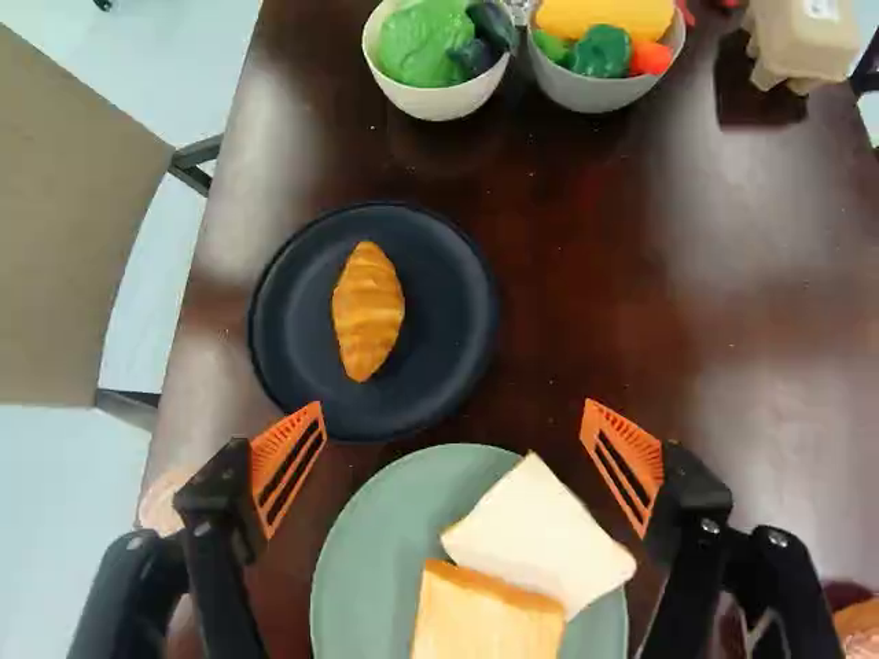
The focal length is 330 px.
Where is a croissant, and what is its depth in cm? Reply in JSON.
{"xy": [368, 310], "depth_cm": 30.1}
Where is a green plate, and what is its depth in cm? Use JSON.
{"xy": [360, 569], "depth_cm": 28.6}
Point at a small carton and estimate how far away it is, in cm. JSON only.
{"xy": [800, 45], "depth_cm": 32.8}
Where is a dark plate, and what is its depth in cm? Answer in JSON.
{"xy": [452, 363], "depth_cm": 32.6}
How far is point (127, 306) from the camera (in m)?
1.20
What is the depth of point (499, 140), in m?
0.39
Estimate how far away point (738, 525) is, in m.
0.28
